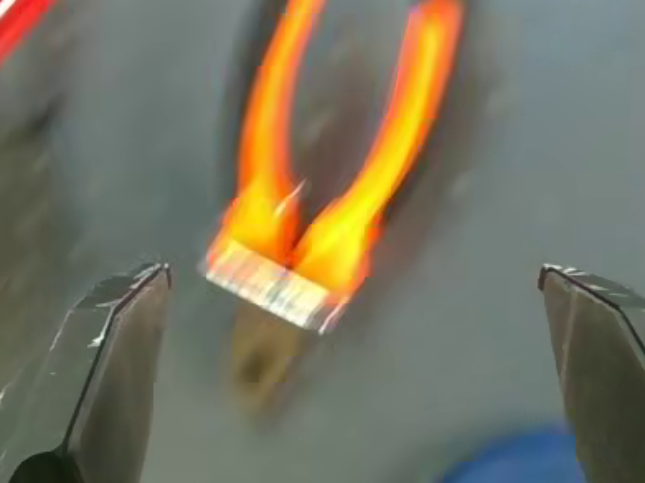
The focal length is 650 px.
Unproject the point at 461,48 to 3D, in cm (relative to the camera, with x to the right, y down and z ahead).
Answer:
(4.0, -5.5, 18.8)

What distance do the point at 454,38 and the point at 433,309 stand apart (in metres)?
0.081

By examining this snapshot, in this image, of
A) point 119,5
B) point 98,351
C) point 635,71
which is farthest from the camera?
point 119,5

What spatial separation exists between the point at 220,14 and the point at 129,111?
47mm

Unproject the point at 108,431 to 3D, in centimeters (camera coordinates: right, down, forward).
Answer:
(-3.0, 2.7, 9.1)

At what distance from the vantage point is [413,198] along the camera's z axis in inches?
7.86

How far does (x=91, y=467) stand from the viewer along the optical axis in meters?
0.083

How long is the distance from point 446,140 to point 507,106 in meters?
0.020

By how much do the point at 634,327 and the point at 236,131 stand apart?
5.80 inches

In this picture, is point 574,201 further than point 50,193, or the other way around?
point 50,193

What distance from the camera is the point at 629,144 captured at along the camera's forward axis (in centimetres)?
17.8

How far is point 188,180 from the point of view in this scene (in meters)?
0.223

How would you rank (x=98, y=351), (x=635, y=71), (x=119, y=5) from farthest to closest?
(x=119, y=5) → (x=635, y=71) → (x=98, y=351)

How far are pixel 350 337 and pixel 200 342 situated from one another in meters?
0.056

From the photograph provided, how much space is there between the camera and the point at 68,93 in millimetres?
232

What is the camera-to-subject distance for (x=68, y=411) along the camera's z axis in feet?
0.268

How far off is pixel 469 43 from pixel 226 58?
0.076m

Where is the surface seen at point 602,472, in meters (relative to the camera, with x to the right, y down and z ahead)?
(0.043, 0.035, 0.100)

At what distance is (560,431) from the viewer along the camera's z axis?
0.196 metres

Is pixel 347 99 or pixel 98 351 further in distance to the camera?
pixel 347 99

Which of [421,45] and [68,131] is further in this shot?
[68,131]

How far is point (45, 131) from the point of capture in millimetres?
238

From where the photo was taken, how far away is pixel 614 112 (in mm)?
178
